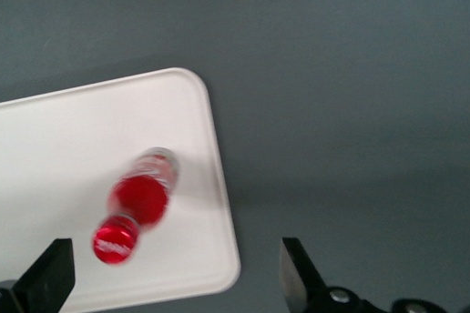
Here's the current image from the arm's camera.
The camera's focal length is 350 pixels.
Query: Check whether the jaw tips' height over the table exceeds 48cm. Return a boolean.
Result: False.
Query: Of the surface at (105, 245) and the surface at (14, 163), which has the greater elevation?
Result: The surface at (105, 245).
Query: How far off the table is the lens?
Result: 39.5cm.
